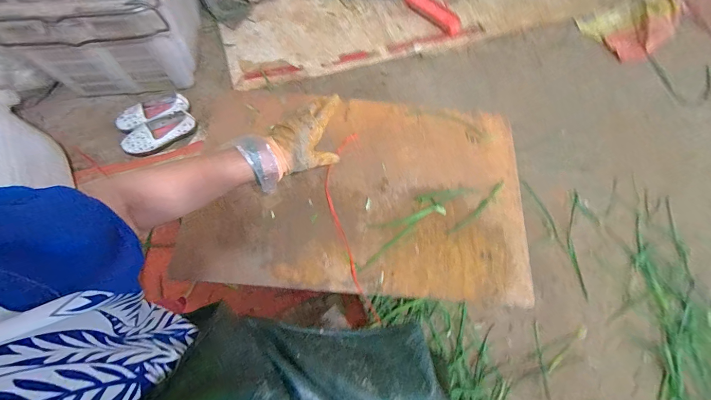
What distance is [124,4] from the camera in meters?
0.73

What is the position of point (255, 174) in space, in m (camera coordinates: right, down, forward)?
(-0.132, -0.034, 0.408)

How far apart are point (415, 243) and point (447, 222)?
72 mm

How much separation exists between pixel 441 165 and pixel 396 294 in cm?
26.4

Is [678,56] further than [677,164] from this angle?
Yes

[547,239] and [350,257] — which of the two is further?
[547,239]

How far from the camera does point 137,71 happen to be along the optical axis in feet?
3.11

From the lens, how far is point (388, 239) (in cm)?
55.2

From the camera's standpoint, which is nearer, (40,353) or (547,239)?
(40,353)

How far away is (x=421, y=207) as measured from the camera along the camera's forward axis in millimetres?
576

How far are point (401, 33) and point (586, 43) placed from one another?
775mm

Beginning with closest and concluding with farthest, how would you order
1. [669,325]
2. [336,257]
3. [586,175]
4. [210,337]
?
[210,337]
[336,257]
[669,325]
[586,175]

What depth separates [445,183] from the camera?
593 mm

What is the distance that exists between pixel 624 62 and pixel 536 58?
34.7 centimetres

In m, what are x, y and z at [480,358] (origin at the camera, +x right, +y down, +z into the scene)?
(0.328, 0.415, 0.804)

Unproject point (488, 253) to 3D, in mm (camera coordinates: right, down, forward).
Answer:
(237, 96, 547)

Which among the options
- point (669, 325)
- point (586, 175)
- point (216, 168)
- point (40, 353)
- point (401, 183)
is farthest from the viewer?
point (586, 175)

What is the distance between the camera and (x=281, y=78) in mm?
1099

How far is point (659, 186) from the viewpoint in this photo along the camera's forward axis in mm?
1014

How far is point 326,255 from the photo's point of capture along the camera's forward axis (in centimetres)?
53.4

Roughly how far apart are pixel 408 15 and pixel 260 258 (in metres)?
1.14

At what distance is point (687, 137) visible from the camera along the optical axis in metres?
1.09

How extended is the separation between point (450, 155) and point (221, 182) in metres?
0.43
